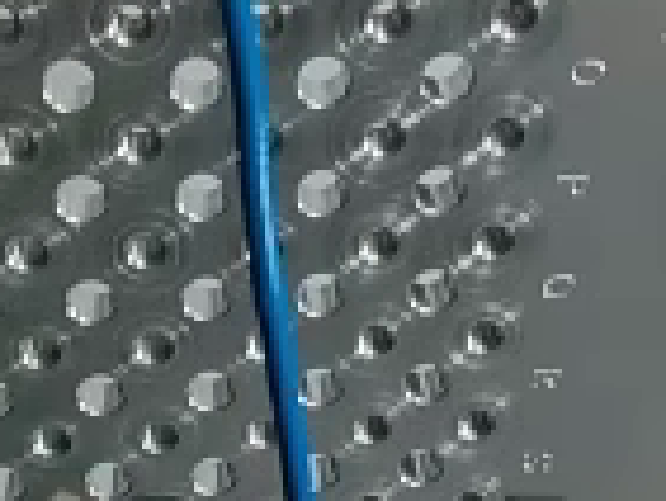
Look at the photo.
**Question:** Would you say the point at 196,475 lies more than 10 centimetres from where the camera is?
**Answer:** Yes

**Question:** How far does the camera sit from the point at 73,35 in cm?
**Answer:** Close to 22 centimetres.

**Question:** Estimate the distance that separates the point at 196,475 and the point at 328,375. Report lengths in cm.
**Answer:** Around 3 centimetres, point to point.

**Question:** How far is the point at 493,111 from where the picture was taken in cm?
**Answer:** 24 centimetres from the camera.

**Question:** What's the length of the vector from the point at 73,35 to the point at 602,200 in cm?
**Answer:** Roughly 9 centimetres.

